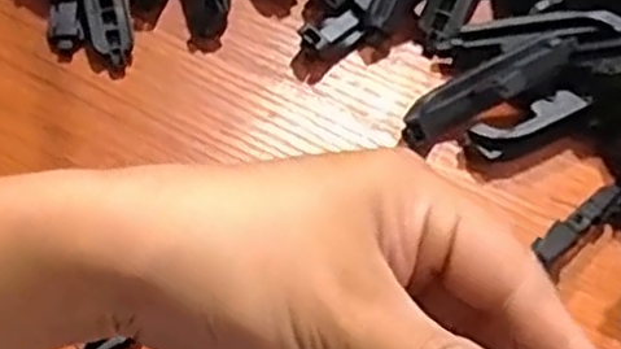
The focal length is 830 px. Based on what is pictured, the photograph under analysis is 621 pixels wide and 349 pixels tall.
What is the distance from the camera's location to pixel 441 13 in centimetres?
38.4

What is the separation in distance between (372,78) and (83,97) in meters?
0.13

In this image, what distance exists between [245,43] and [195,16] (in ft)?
0.09

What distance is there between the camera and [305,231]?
0.19 meters

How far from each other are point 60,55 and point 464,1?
0.18 metres

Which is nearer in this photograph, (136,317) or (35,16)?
(136,317)

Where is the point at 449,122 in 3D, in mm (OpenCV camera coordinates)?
(57, -21, 360)

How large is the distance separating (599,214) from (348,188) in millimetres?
178

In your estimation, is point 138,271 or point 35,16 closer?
point 138,271

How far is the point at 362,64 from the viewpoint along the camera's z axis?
1.250 ft

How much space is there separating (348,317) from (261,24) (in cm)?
22.6

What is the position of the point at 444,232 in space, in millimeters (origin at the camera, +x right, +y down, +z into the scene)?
(31, 14, 199)

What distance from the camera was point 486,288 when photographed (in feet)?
0.66

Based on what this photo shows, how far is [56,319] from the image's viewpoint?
0.21 metres

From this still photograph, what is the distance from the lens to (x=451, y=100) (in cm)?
35.7

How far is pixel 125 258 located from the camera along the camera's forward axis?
0.622 feet

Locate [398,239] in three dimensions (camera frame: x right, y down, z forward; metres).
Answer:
(0.020, 0.015, 0.195)

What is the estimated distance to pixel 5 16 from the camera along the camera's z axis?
37.7 cm

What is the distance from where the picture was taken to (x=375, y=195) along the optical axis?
19.8cm

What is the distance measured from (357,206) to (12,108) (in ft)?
0.73

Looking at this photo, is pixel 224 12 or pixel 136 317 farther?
pixel 224 12
